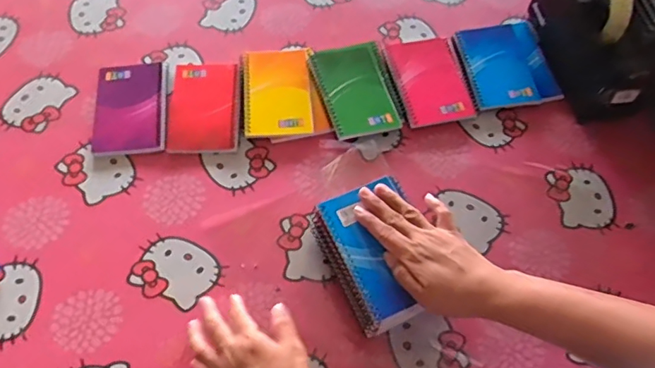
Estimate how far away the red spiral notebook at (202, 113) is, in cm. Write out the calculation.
Edge pixels: (202, 64), (202, 153)
Actual size ≈ 11.0 cm
Size in pixels = 153 - 64 = 89 px
Focal length ≈ 530 px
Depth = focal length · actual size / size in pixels = 530 · 11.0 / 89 = 65.5 cm
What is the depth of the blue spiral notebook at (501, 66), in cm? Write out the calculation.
Edge pixels: (496, 25), (524, 105)
Actual size ≈ 11.5 cm
Size in pixels = √((524 - 496)² + (105 - 25)²) = 85 px
Depth = focal length · actual size / size in pixels = 530 · 11.5 / 85 = 71.7 cm
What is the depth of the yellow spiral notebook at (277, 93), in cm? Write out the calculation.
Edge pixels: (277, 50), (277, 136)
Actual size ≈ 10.8 cm
Size in pixels = 136 - 50 = 86 px
Depth = focal length · actual size / size in pixels = 530 · 10.8 / 86 = 66.6 cm
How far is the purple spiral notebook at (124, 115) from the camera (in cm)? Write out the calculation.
Edge pixels: (129, 65), (129, 154)
Actual size ≈ 11.0 cm
Size in pixels = 154 - 65 = 89 px
Depth = focal length · actual size / size in pixels = 530 · 11.0 / 89 = 65.5 cm
